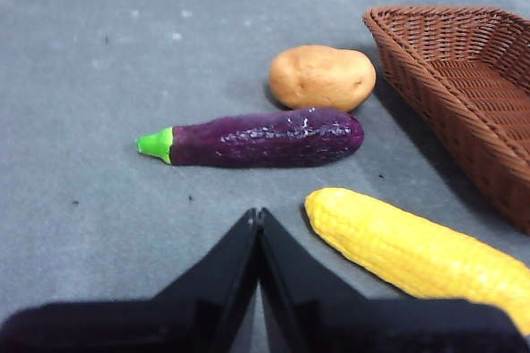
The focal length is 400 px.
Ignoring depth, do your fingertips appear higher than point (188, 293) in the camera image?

yes

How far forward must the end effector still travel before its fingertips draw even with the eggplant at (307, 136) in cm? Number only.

16.1

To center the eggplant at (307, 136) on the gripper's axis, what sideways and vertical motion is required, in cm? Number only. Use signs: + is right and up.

3.6, -2.9

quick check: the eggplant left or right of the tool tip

right

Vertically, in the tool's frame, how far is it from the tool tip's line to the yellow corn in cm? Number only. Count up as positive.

-6.1

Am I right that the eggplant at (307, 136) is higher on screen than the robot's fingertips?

yes

